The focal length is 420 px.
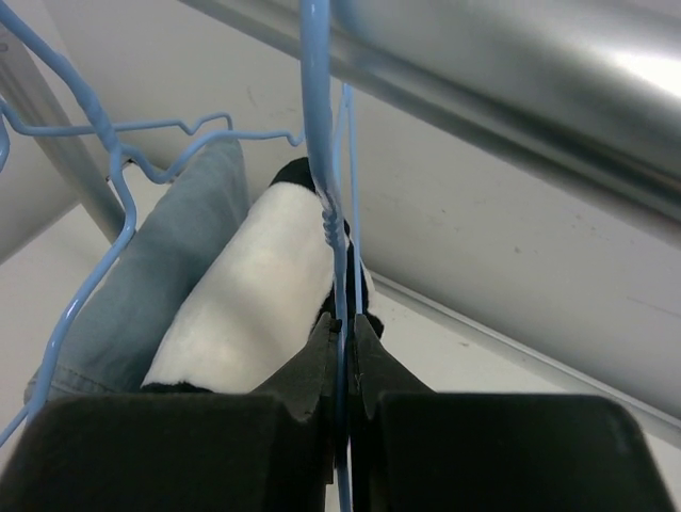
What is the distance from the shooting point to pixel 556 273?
49.0 centimetres

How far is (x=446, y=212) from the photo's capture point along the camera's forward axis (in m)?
0.507

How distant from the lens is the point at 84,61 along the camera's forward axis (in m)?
0.662

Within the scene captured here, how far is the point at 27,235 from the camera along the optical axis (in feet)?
2.451

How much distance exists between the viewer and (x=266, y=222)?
0.895ft

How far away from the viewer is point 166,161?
74.8 cm

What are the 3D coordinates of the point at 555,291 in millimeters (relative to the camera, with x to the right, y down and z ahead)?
(267, 45, 511)

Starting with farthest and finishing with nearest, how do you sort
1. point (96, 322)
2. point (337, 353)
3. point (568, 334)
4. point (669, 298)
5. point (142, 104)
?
point (142, 104) > point (568, 334) > point (669, 298) > point (96, 322) > point (337, 353)

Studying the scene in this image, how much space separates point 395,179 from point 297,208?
255 millimetres

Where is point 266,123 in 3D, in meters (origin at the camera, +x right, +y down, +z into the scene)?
(-0.100, -0.177, 0.558)

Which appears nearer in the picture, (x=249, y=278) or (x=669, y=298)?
(x=249, y=278)

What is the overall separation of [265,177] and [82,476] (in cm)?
64.4

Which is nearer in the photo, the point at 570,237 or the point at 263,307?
the point at 263,307

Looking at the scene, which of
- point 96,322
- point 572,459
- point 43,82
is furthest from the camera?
point 96,322

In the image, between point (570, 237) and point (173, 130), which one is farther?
point (173, 130)

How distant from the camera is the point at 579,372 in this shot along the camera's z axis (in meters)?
0.578

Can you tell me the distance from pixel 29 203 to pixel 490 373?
81.1cm

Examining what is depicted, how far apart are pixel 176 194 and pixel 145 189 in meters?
0.465

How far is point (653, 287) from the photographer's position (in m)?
0.439

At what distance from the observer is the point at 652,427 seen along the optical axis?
537mm

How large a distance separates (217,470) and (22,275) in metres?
0.743

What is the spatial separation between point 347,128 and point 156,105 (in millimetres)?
355

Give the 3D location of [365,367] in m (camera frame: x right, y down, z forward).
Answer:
(0.005, 0.025, 0.093)
